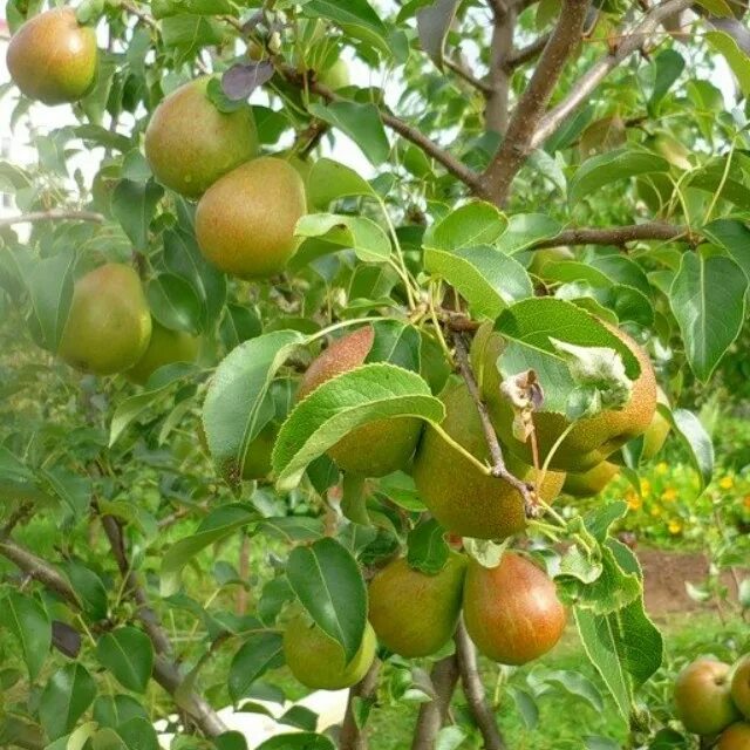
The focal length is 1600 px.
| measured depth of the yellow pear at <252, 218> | 0.912 m. |
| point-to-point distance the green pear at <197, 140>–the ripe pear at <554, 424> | 0.326 m. |
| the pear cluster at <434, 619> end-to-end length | 0.167 m. |
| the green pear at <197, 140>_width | 0.067 m. |
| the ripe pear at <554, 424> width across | 0.075 m. |
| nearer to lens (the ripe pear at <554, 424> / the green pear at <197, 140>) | The ripe pear. |
